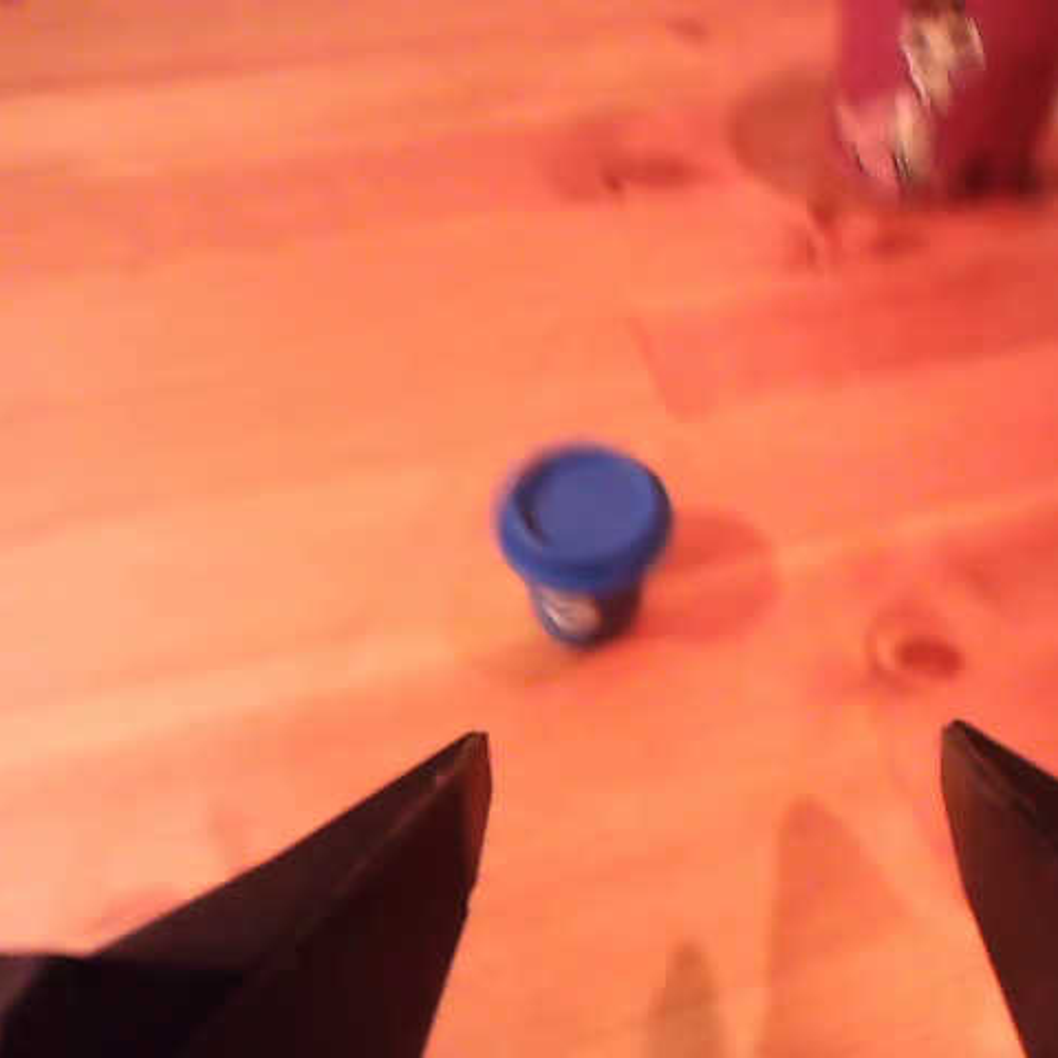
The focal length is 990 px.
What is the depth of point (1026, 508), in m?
0.259
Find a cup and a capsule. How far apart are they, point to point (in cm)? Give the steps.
Cup: at (962, 91), depth ≈ 28.8 cm
Capsule: at (583, 536), depth ≈ 19.7 cm
Difference in the image plane ≈ 16.4 cm
Depth difference = 28.8 - 19.7 = 9.1 cm
Distance = √(difference in the image plane² + depth difference²) = √(16.4² + 9.1²) = 18.8 cm
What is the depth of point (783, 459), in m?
0.264
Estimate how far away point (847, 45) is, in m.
0.306
